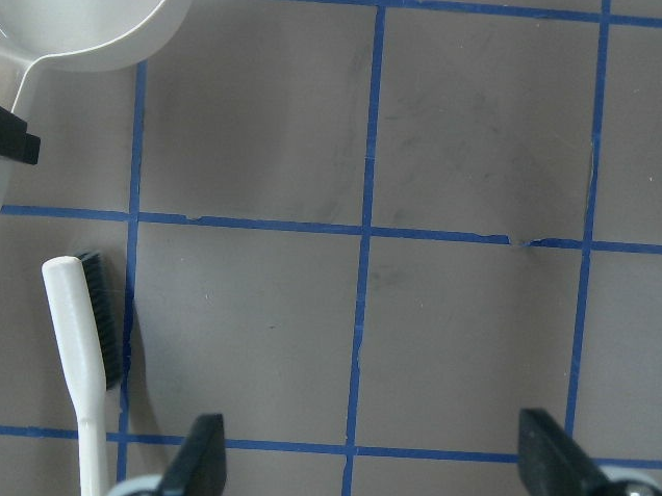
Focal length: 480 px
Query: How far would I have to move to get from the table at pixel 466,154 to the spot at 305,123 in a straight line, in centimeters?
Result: 17.3 centimetres
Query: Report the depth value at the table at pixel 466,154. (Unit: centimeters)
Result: 50.7 centimetres
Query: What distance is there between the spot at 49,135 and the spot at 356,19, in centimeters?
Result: 34.0 centimetres
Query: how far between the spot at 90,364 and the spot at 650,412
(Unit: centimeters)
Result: 58.8 centimetres
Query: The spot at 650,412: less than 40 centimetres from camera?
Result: no
